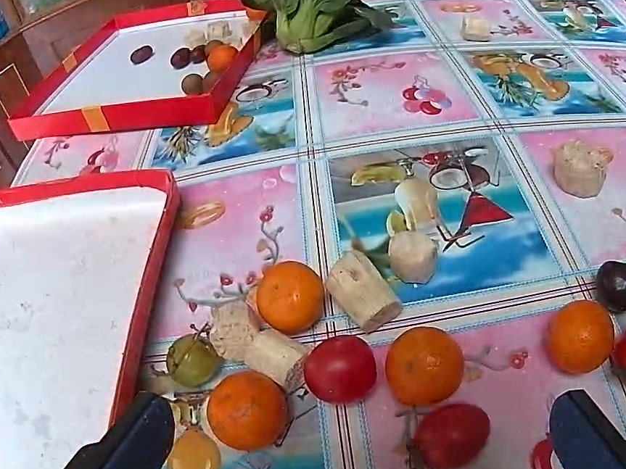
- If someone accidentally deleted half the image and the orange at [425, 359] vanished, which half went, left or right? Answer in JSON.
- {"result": "right"}
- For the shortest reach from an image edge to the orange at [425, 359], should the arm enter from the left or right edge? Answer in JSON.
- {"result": "right"}
